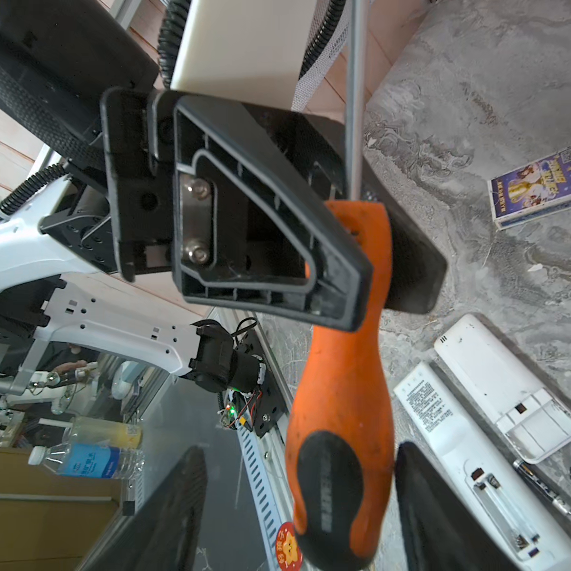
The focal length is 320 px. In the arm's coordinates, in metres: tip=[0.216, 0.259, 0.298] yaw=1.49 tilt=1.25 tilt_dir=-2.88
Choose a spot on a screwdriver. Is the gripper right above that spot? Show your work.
Screwdriver: pixel (341, 421)
Going straight down, the gripper lands at: (539, 505)
Gap right in the picture: about 0.024 m (measured in the arm's xy plane; from this camera angle, the point appears left of the landing spot)
Gap up in the picture: about 0.006 m
Picture right, in the arm's axes = (cos(yaw), sin(yaw)) = (cos(1.49), sin(1.49)) = (0.081, 0.997)
Picture up, in the arm's axes = (-sin(yaw), cos(yaw)) = (-0.997, 0.081)
Move = gap right * picture right + gap up * picture up = 0.024 * (0.081, 0.997) + 0.006 * (-0.997, 0.081) = (-0.004, 0.024) m
Goal = tip + move = (0.216, 0.259) + (-0.004, 0.024) = (0.212, 0.283) m
Distance to move = sqrt((-0.004)^2 + 0.024^2) = 0.024 m
Lined up (within 0.02 m)? 0.024 >= 0.02, so no
